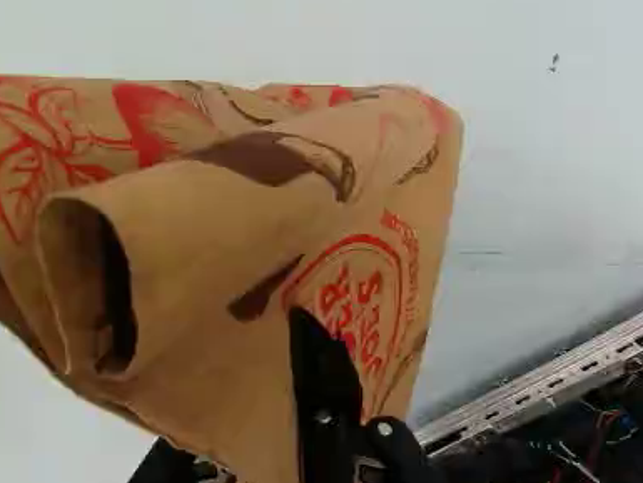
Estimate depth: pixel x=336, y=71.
Roughly 0.557 m from the viewpoint.
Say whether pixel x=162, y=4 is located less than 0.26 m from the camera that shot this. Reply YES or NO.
NO.
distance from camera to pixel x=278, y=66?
That's 0.555 m.
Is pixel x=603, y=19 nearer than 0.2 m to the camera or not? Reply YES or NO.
NO.
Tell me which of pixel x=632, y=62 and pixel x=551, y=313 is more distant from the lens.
Pixel x=551, y=313 is deeper.
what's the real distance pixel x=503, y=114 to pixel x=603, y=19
Around 0.159 m.
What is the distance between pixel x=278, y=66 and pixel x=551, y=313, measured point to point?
That's roughly 0.558 m.
